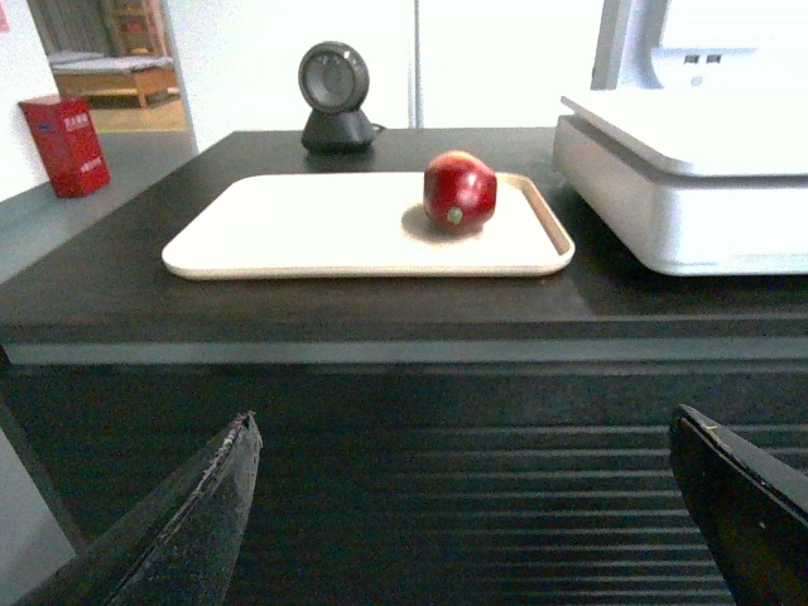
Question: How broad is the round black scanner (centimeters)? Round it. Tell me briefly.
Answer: About 8 cm across.

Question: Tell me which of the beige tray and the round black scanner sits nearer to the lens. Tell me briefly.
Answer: The beige tray, I think.

